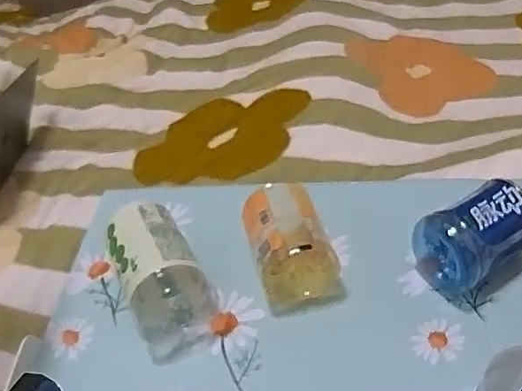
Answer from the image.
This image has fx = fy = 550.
If a person has spotted the green-label bottle @ <158, 279>, is looking leftward in the picture the right advice for finding the yellow bottle @ <293, 249>?
A: no B: yes
Answer:
A
Should a planner that only sees the left half of the picture be able to grasp the green-label bottle @ <158, 279>?
A: yes B: no
Answer:
A
